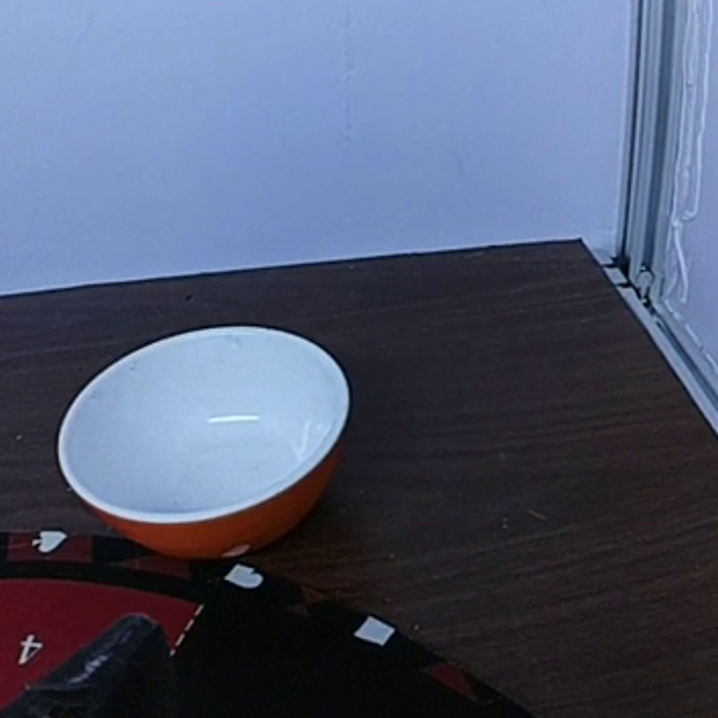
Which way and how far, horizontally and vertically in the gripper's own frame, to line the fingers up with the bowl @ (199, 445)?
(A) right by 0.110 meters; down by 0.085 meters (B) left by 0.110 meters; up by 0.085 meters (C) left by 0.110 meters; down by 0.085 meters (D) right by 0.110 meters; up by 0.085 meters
(C) left by 0.110 meters; down by 0.085 meters

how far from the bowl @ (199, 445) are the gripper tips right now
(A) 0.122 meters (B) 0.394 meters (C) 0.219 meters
(C) 0.219 meters

